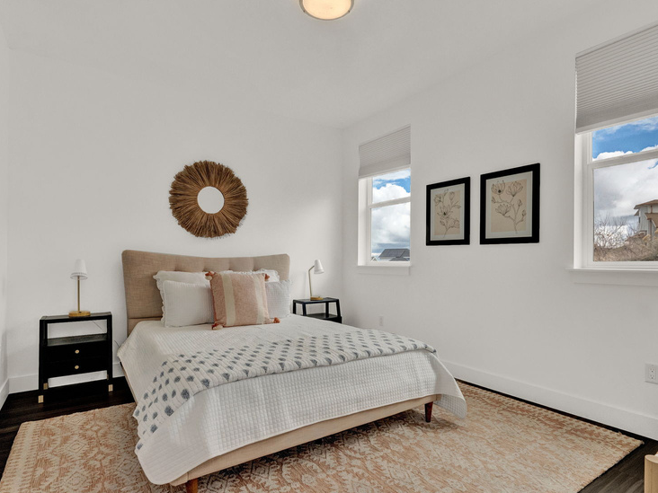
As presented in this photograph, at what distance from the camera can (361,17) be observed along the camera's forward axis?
9.03 feet

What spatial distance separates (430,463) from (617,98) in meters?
2.46

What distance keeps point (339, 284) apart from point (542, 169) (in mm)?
2687

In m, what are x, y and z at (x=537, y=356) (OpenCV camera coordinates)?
(1.52, 0.80, 2.92)

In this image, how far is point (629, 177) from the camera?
2.58 meters

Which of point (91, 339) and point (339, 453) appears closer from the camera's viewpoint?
point (339, 453)

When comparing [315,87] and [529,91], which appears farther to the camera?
[315,87]

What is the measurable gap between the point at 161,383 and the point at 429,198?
2.81 metres

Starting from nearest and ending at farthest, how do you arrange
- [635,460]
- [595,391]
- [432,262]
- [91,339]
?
1. [635,460]
2. [595,391]
3. [91,339]
4. [432,262]

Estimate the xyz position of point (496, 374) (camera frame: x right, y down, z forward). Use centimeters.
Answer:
(133, 102, 319)

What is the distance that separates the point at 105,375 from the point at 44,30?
106 inches

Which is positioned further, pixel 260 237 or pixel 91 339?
pixel 260 237

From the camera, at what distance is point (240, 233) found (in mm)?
4280

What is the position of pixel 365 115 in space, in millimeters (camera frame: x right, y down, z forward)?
(412, -1467, 4660)

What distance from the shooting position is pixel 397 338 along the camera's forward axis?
2.62m

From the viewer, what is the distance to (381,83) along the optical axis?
3786 millimetres

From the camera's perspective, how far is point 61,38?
121 inches

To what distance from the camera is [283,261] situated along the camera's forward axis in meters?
4.36

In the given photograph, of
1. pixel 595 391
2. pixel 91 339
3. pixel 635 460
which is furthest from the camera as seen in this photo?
pixel 91 339

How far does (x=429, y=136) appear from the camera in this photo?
3890 millimetres

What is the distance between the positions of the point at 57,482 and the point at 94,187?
243cm

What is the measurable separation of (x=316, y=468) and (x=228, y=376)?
26.7 inches

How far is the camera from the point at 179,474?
1.64 metres
